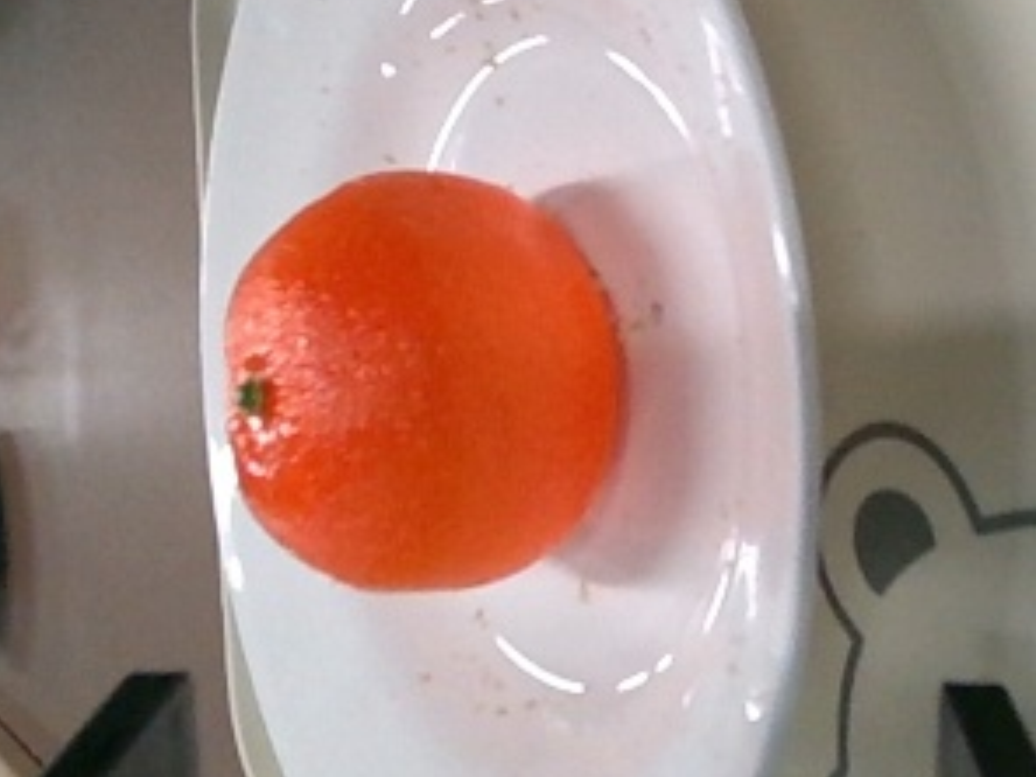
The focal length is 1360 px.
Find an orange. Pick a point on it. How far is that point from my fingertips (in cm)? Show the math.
Where the fingertips would meet: pixel (578, 723), depth ≈ 16.4 cm
Orange: pixel (421, 344), depth ≈ 21.2 cm
Forward = object depth − fingertip depth = 21.2 − 16.4 = 4.8 cm
Right of the fingertips ≈ -2.8 cm
Down from the fingertips ≈ -4.2 cm
Distance = √(forward² + right² + down²) = √(4.8² + (-2.8)² + (-4.2)²) = 7.0 cm
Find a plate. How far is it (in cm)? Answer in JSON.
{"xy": [523, 764], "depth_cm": 26.6}
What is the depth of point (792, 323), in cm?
16.3
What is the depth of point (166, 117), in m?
0.491
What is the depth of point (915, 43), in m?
0.195
